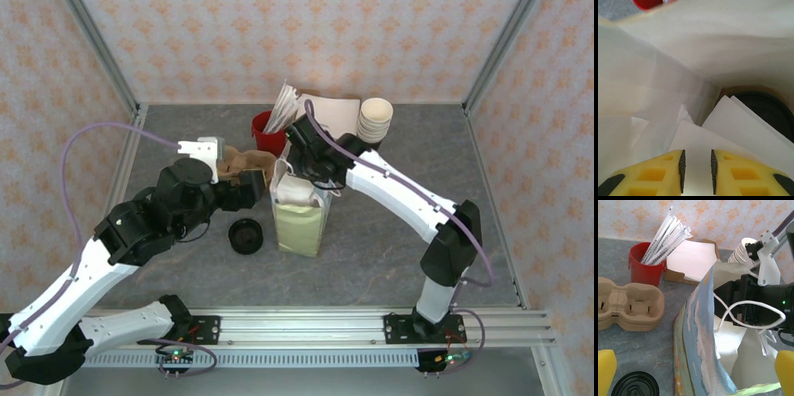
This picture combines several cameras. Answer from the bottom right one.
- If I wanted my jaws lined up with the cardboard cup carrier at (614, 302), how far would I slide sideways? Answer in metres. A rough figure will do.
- Probably 0.18 metres to the left.
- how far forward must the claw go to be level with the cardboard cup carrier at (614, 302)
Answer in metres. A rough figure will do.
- About 0.24 metres along the axis.
